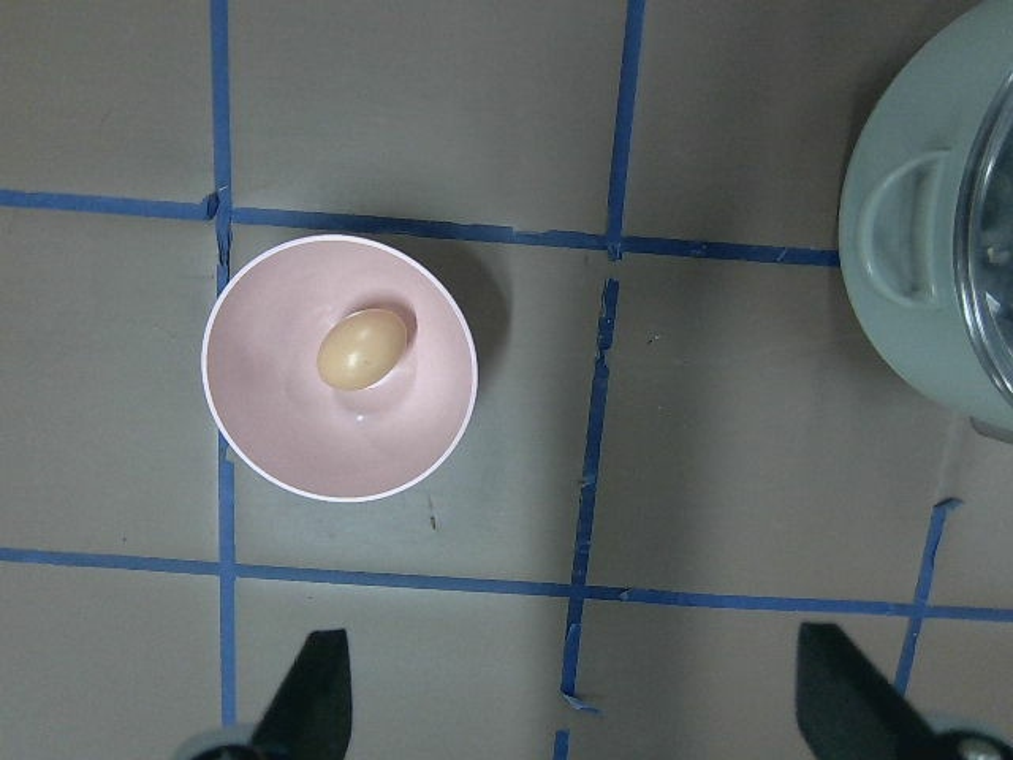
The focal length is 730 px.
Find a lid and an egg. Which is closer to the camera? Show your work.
Lid: at (983, 246), depth ≈ 32.6 cm
Egg: at (364, 347), depth ≈ 42.3 cm
Depths: 32.6 < 42.3
Closer: lid
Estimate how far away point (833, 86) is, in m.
0.432
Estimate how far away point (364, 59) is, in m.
0.427
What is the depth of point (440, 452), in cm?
40.8
